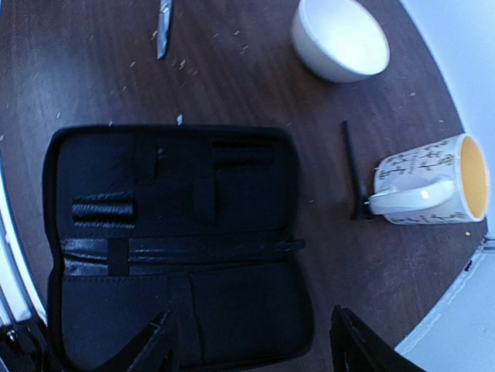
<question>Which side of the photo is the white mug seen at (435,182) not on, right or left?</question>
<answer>Left</answer>
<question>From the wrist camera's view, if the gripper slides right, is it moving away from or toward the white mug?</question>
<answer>Toward</answer>
